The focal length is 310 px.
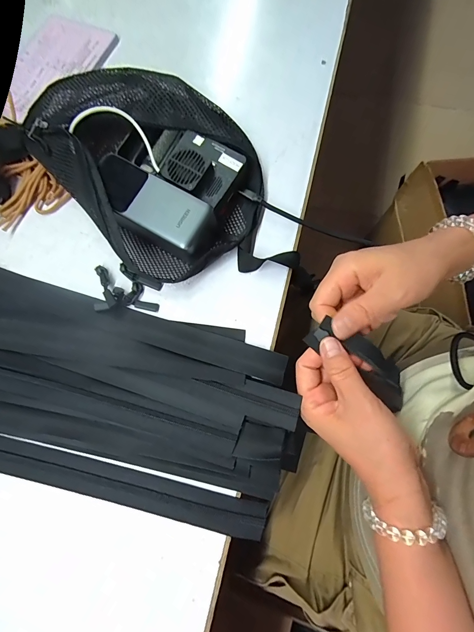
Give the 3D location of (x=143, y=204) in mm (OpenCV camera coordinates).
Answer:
(-92, -110, 300)

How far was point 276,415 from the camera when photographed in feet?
0.88

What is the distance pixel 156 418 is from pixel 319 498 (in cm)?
22.1

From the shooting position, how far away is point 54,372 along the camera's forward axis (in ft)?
0.98

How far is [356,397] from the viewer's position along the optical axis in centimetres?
22.7

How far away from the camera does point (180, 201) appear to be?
0.978 feet

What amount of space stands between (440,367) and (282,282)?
180 mm

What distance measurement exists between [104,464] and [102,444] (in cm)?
2.1

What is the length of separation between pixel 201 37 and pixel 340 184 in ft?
4.84

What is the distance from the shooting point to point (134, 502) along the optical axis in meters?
0.28

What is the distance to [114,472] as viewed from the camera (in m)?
0.28

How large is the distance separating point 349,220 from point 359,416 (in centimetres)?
120.1

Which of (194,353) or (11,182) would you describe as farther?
(11,182)

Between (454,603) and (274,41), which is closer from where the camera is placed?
(454,603)

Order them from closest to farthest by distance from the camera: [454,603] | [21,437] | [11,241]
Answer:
[454,603] → [21,437] → [11,241]

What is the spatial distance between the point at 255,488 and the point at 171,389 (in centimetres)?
11.6

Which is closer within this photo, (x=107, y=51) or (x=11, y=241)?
(x=11, y=241)

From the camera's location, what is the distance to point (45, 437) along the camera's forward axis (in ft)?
0.93

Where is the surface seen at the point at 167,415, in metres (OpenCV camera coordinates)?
(-0.065, 0.093, 0.286)

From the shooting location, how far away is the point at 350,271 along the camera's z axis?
0.25 meters

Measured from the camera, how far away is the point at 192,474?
10.82 inches

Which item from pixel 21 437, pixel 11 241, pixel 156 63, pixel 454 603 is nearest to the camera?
pixel 454 603

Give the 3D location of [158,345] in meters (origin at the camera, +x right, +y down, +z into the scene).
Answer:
(-0.078, 0.030, 0.305)
